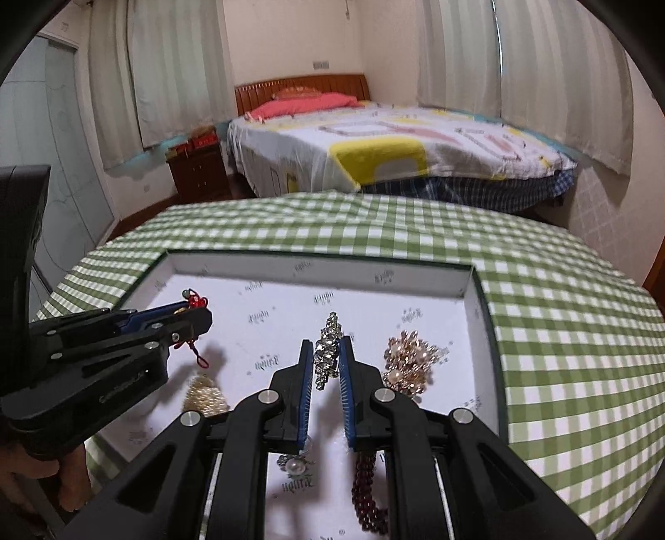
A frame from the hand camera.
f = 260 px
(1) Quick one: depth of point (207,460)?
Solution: 0.06 m
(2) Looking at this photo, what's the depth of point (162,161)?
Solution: 1.80 m
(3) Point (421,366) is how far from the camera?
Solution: 0.15 m
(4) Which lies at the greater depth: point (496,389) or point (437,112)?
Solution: point (437,112)
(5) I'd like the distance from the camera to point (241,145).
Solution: 1.33 m
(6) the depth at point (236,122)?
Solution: 1.69 m
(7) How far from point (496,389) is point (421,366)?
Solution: 0.05 m
